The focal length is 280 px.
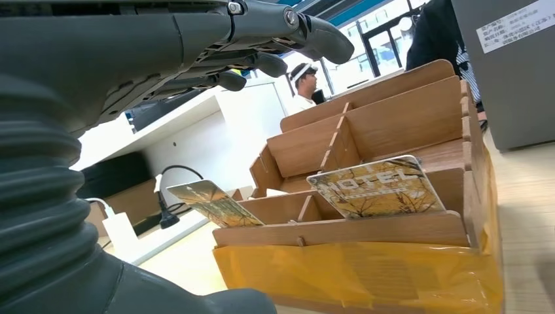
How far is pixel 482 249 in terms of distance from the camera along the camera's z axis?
13.0 centimetres

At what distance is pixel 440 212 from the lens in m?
0.14

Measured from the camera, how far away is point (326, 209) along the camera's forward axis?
0.21 metres
